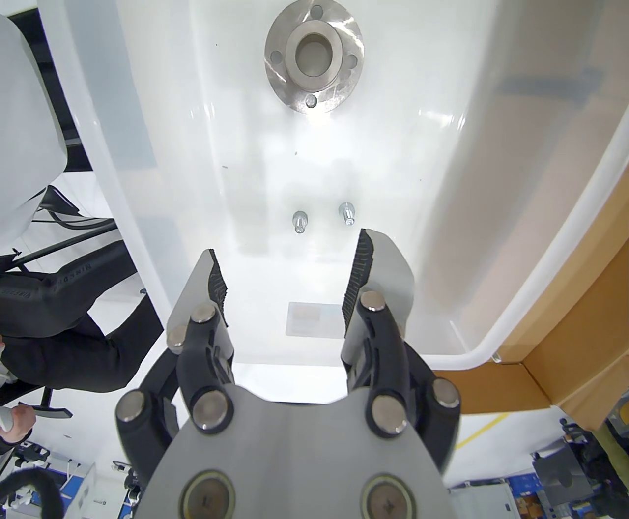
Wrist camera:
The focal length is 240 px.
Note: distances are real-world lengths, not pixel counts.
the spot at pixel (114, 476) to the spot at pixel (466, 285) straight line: 644.8cm
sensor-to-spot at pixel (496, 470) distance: 338.5cm
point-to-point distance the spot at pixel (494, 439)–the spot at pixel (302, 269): 395.9cm
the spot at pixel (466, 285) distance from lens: 15.3cm
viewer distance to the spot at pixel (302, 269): 23.1cm
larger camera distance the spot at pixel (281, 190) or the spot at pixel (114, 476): The spot at pixel (114, 476)
